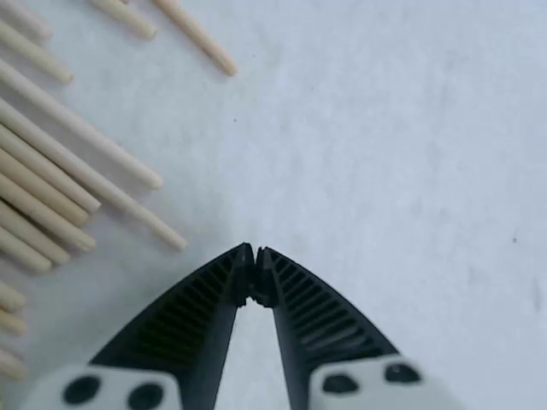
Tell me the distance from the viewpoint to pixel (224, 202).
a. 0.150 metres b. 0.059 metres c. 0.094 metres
a
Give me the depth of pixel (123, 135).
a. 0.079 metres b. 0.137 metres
b
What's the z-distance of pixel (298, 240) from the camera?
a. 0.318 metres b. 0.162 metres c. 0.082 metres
b
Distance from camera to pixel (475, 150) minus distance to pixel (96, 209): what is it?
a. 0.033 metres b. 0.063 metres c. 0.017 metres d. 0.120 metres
b
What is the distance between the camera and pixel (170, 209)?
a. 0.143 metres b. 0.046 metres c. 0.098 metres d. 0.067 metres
a
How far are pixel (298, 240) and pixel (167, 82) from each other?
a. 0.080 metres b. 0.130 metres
a
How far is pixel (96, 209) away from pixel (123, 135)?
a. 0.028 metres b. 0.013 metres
a
